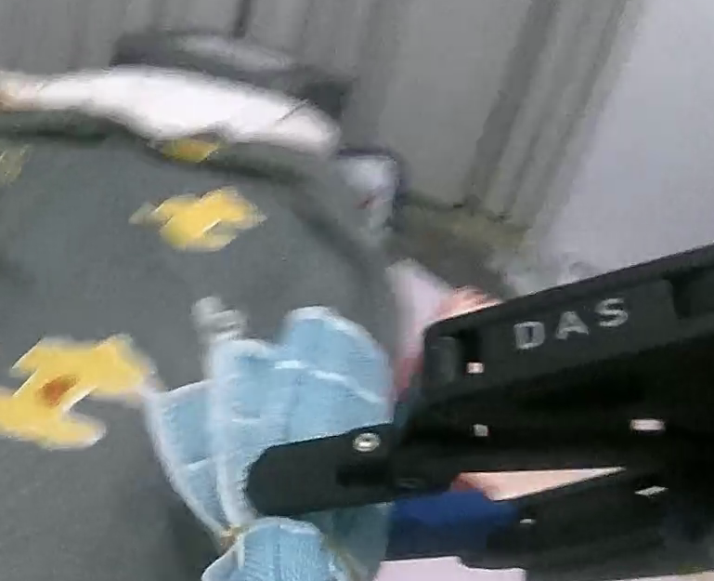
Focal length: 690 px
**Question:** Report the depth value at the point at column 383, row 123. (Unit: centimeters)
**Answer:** 228.6 cm.

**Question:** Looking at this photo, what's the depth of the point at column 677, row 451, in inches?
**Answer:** 5.2 in.

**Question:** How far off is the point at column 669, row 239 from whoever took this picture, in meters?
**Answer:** 1.969 m.

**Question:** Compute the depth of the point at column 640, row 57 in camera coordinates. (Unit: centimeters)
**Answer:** 178.6 cm.

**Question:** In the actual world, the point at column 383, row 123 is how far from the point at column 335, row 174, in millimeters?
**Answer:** 1847 mm.

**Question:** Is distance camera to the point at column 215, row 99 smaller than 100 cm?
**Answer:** Yes.

